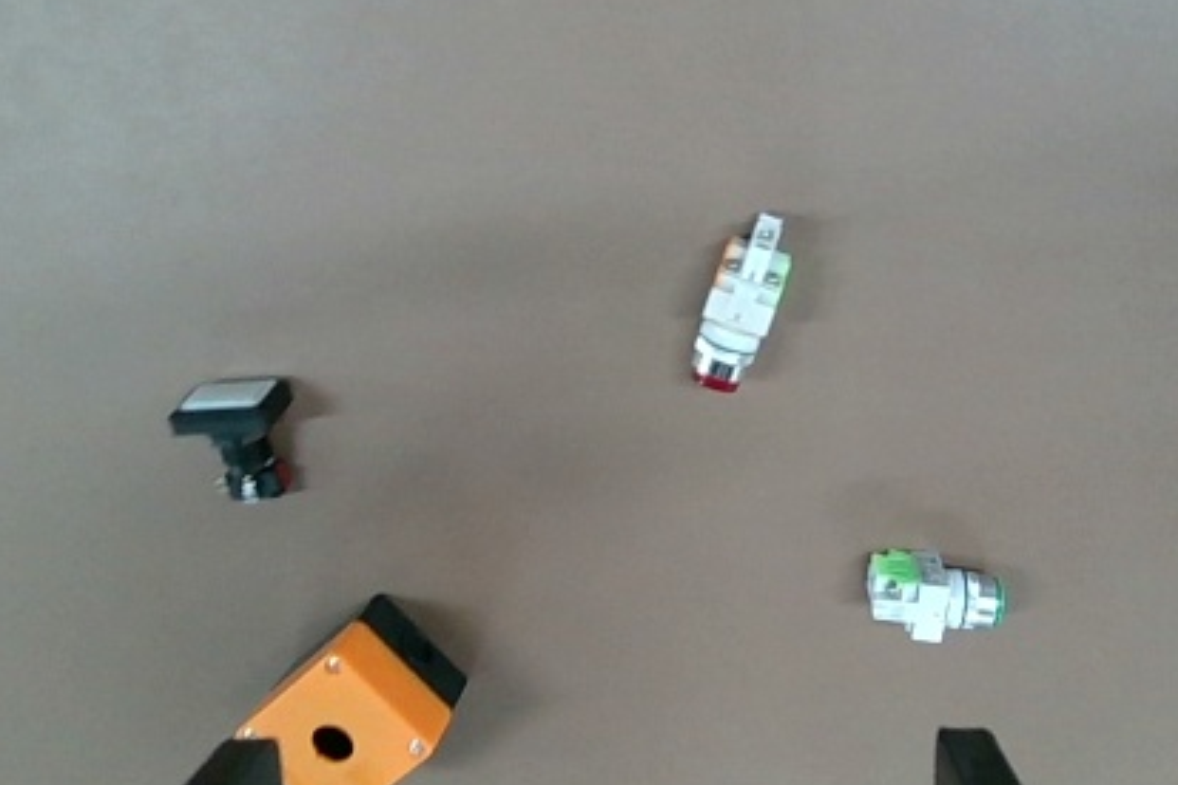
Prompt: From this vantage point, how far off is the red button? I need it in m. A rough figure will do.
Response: I'd say 0.49 m.

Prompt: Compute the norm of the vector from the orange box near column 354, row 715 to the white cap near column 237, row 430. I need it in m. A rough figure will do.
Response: My estimate is 0.15 m.

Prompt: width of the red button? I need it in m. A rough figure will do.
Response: It's about 0.03 m across.

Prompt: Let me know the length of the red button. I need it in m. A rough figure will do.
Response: My estimate is 0.08 m.

